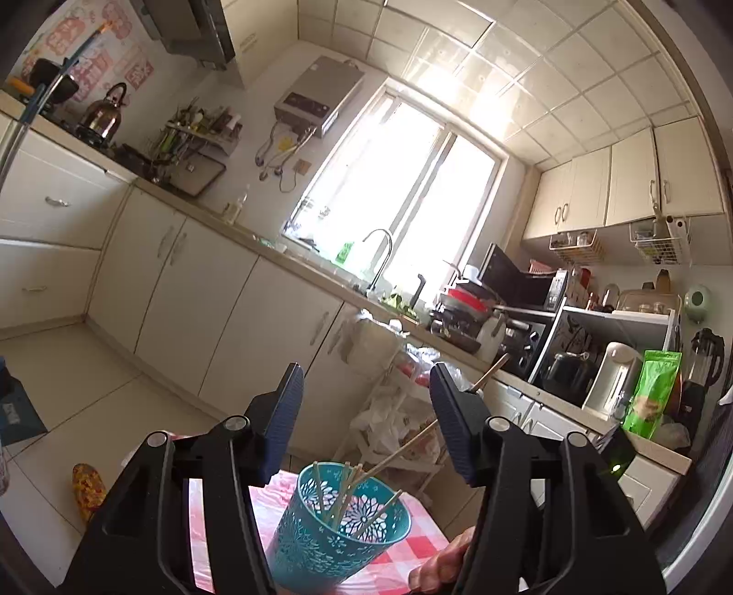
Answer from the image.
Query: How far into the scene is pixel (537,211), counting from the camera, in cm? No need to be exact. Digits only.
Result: 168
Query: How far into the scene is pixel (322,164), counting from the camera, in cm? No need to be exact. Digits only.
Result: 159
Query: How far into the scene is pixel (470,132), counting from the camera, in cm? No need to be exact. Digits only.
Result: 182
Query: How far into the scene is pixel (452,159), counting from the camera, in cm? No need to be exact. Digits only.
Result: 186
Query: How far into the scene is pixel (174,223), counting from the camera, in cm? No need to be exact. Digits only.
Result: 95
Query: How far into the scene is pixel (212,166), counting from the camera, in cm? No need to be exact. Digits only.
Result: 139
